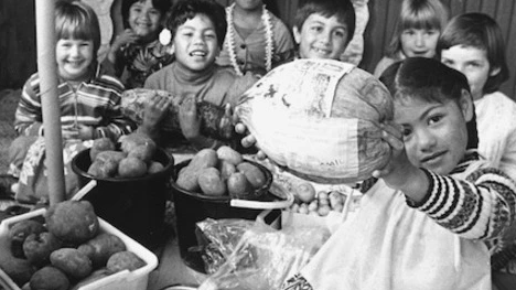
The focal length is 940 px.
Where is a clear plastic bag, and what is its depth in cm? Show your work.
Pixel: (256, 255)
Edge pixels: (201, 253), (312, 255)
Span in pixels = √((312 − 201)² + (255 − 253)²) = 111 px
Real span ≈ 22.9 cm
Distance = focal length × real span / span in pixels = 940 × 22.9 / 111 = 193.9 cm
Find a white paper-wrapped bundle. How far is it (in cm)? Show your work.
Pixel: (320, 119)
Edge pixels: (242, 97), (389, 147)
Span in pixels = √((389 − 242)² + (147 − 97)²) = 155 px
Real span ≈ 23.4 cm
Distance = focal length × real span / span in pixels = 940 × 23.4 / 155 = 141.9 cm
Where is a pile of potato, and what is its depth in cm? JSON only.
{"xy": [63, 253], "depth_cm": 190.1}
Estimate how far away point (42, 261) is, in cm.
193.7
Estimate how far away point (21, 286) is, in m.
1.876
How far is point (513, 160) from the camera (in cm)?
229.4
